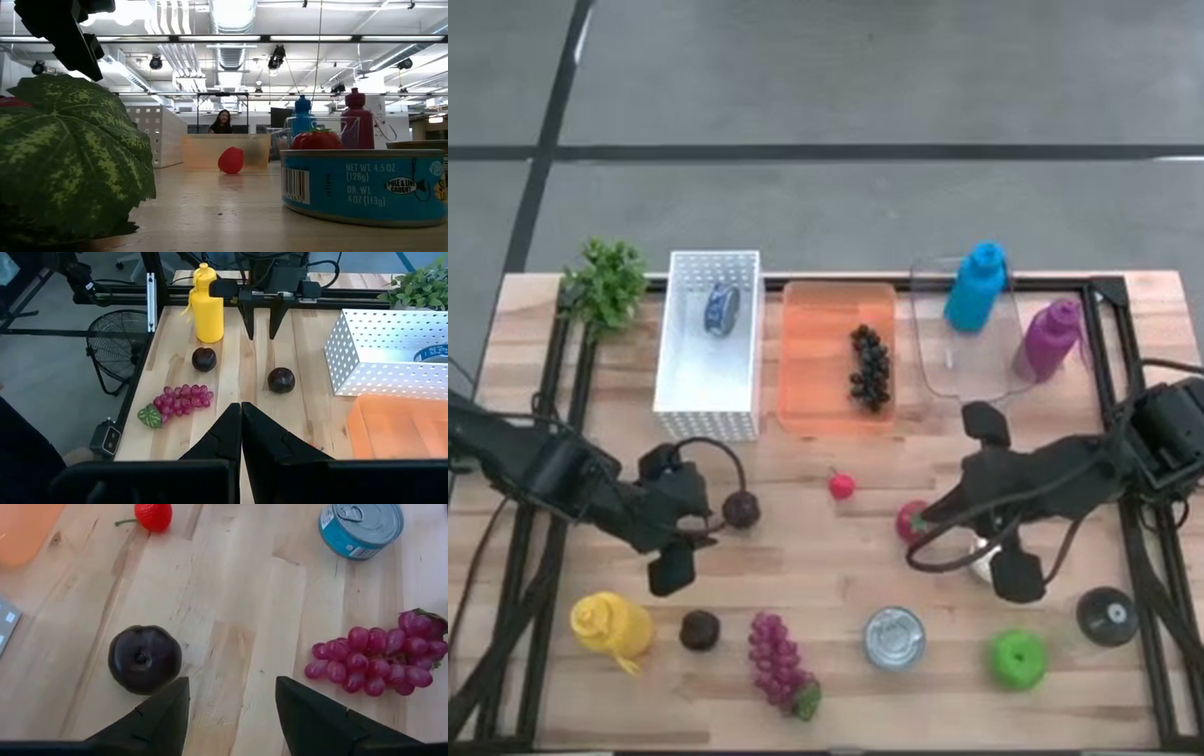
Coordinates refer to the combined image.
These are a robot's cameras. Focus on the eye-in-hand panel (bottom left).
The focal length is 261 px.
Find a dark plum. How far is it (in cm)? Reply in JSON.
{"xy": [144, 659], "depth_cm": 18.6}
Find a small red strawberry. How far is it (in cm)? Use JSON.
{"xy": [153, 510], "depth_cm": 24.7}
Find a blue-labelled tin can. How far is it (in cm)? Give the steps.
Location: (360, 523)
Edge pixels: (319, 526), (403, 526)
Span in pixels = 403 − 319 = 84 px
Physical span ≈ 9.0 cm
Distance from the camera = focal length × physical span / span in pixels = 261 × 9.0 / 84 = 28.0 cm
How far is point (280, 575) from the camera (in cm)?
28.2
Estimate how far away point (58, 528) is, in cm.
25.7
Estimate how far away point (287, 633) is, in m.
0.264
